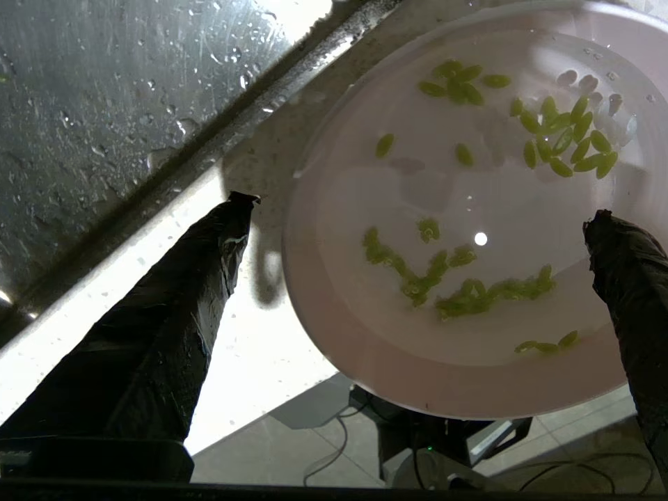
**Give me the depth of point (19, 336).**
Approximately 21.7 centimeters.

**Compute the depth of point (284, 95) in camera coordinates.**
I'd estimate 15.5 centimeters.

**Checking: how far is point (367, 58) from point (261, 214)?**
It comes to 6.7 centimeters.

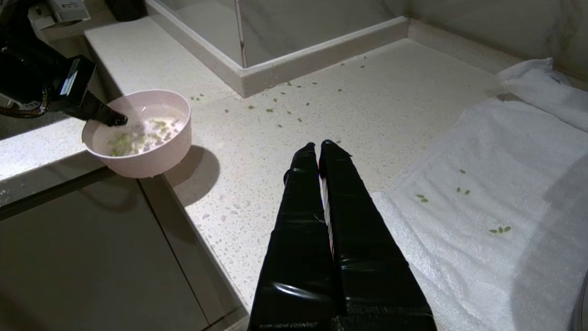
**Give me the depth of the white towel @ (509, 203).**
Approximately 39.1 centimeters.

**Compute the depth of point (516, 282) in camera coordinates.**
I'd estimate 31.7 centimeters.

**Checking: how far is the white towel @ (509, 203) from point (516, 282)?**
It comes to 10.8 centimeters.

